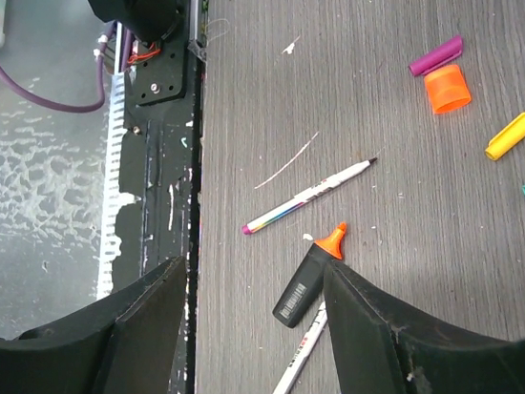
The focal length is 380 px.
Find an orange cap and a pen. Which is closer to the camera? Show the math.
Orange cap: pixel (446, 84), depth ≈ 28.7 cm
Pen: pixel (333, 181), depth ≈ 32.3 cm
Comparison: 28.7 < 32.3
Answer: orange cap
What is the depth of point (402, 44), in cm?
32.1
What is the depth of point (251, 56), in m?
0.388
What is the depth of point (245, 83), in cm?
38.7
